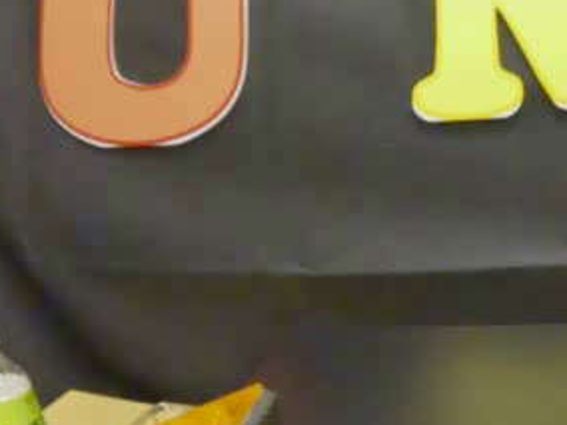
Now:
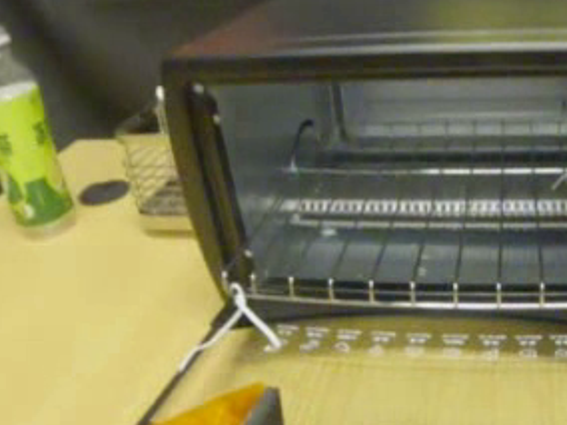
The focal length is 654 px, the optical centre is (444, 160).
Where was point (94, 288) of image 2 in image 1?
out of view
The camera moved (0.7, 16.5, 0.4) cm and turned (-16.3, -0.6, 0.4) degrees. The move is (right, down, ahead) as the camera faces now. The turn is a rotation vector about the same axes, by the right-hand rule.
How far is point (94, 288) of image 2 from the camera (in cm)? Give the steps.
Match in image 1: out of view, so can't triangulate
Depth ≈ 42.8 cm
